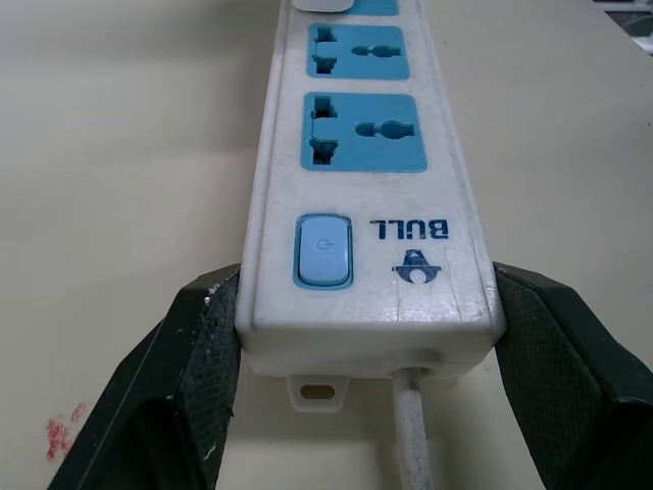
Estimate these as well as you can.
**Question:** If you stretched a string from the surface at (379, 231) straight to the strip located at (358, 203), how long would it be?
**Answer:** 0.009 metres

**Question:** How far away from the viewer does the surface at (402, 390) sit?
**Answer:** 0.088 metres

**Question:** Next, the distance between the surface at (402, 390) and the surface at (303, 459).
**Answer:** 0.030 metres

